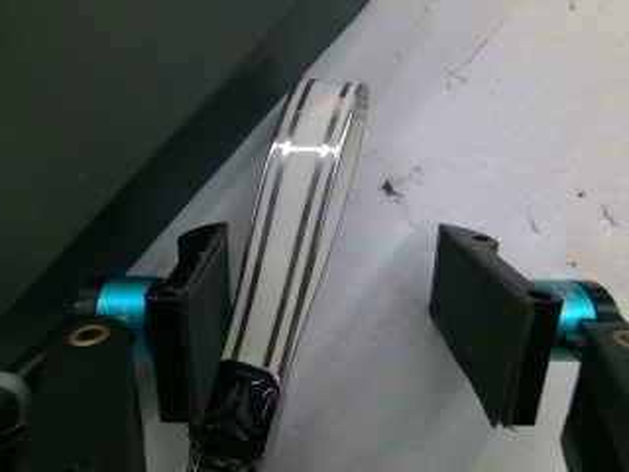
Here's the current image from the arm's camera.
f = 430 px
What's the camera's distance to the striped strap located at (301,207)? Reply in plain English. Its depth is about 95 millimeters.
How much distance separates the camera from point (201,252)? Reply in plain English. Estimated at 79 millimeters.
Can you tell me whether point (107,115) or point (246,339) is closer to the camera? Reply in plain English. Going with point (246,339).
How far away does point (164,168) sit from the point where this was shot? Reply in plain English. I'd say 91 millimeters.
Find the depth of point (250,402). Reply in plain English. It's roughly 78 millimeters from the lens.
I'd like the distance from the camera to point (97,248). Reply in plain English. It's about 88 millimeters away.
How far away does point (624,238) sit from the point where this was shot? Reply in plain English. I'd estimate 117 millimeters.
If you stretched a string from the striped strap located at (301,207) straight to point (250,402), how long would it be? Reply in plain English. Somewhere around 41 millimeters.
